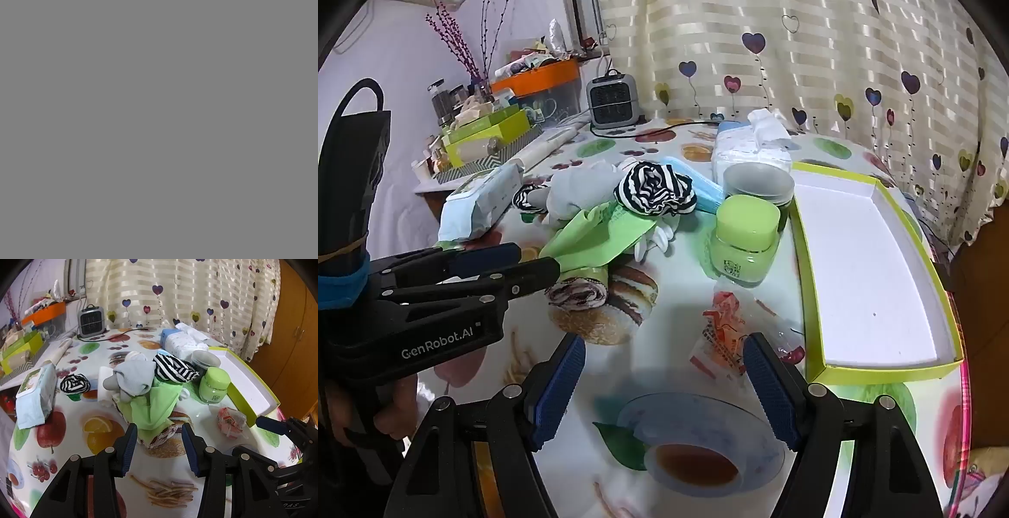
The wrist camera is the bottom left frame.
What's the depth to the rolled patterned cloth at x=161, y=438, in m? Answer: The rolled patterned cloth at x=161, y=438 has a depth from the camera of 0.156 metres.
Let me know the depth of the green cloth at x=157, y=406. In m, please. Answer: From where the picture was taken, the green cloth at x=157, y=406 is about 0.144 metres away.
What's the depth of the red snack packet at x=230, y=420 in this frame, in m? Answer: From the lens, the red snack packet at x=230, y=420 is about 0.179 metres away.
I'm trying to tell which is farther from the camera, the surface at x=138, y=492 or the black-and-white striped cloth at x=175, y=368. Answer: As for the surface at x=138, y=492 and the black-and-white striped cloth at x=175, y=368, the farther away is the black-and-white striped cloth at x=175, y=368.
If I'm looking through this camera, how far away is the grey sock at x=133, y=377, in m? Answer: The picture puts the grey sock at x=133, y=377 at a depth of 0.155 metres.
Is the small heater at x=91, y=321 further away from the camera than the tissue pack at x=183, y=342? Yes or no? Answer: yes
depth of the surface at x=204, y=301 relative to the surface at x=140, y=427, how much more
In m, please. Answer: Compared with the surface at x=140, y=427, the surface at x=204, y=301 is farther from the lens by 0.393 metres.
